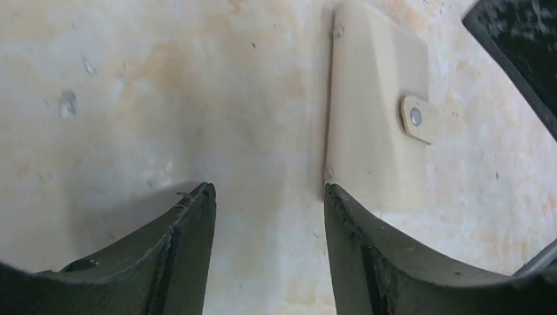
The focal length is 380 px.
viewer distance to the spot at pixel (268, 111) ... 17.5 cm
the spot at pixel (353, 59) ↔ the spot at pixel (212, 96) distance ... 7.7 cm
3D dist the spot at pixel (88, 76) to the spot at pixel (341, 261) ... 10.3 cm
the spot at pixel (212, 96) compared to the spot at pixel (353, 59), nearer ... the spot at pixel (212, 96)
